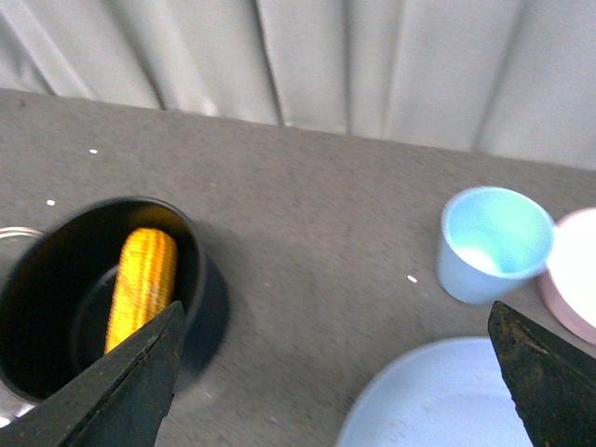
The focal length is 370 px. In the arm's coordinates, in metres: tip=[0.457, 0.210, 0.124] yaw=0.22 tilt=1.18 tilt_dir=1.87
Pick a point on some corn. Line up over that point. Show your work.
Corn: at (143, 289)
Going straight down, the gripper lands at: (353, 430)
Error right in the picture ≈ -0.174 m
Error up in the picture ≈ 0.108 m
Picture right, in the arm's axes = (cos(yaw), sin(yaw)) = (cos(0.22), sin(0.22)) = (0.976, 0.218)
Picture up, in the arm's axes = (-sin(yaw), cos(yaw)) = (-0.218, 0.976)
Move = error right × picture right + error up × picture up = -0.174 × (0.976, 0.218) + 0.108 × (-0.218, 0.976) = (-0.193, 0.067) m
New position = tip + move = (0.457, 0.210) + (-0.193, 0.067) = (0.264, 0.277) m
Length of the move = √((-0.193)² + 0.067²) = 0.204 m
Lined up before the move (within 0.02 m)? 0.204 ≥ 0.02, so no
